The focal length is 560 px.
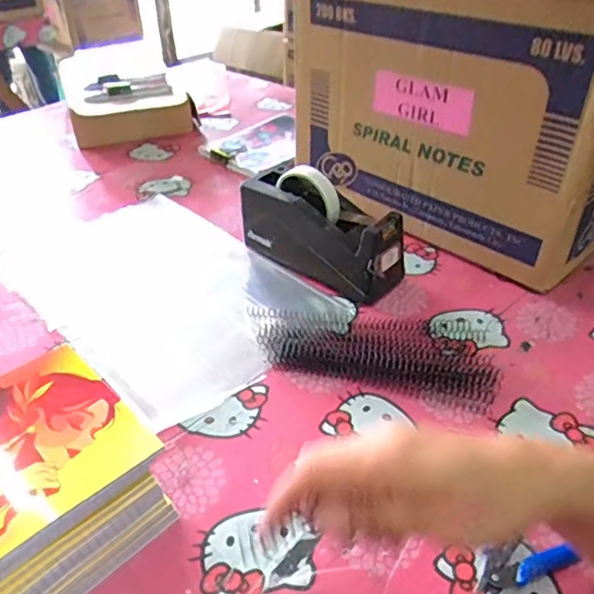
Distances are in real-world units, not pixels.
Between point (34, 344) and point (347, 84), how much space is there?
0.49 m

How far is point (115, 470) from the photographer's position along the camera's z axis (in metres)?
0.38

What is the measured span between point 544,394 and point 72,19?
7.923 feet

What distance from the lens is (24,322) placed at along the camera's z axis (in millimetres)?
619

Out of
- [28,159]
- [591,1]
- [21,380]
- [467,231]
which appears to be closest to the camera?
[21,380]

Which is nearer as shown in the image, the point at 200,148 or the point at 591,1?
the point at 591,1

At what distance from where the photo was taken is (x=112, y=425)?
40.5 cm

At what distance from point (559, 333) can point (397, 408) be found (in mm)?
211

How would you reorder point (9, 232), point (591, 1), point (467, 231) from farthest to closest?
point (9, 232) → point (467, 231) → point (591, 1)

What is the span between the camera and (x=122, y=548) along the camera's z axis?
15.76 inches

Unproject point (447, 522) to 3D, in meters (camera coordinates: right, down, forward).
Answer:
(0.066, 0.099, 0.245)

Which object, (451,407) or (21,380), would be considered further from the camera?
(451,407)

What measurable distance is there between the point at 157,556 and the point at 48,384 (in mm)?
154

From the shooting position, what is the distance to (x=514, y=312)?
2.023 feet

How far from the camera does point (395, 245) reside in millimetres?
625

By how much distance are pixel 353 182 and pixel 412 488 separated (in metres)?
0.59

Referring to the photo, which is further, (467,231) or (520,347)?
(467,231)

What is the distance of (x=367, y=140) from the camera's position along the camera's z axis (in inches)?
29.08

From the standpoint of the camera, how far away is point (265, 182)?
673mm

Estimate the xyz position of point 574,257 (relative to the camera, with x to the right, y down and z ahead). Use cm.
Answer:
(31.7, -4.5, 63.8)

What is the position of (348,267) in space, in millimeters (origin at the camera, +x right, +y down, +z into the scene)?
(58, -33, 623)

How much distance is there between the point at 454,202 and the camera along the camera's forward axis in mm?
681

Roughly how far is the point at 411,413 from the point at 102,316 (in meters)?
0.35
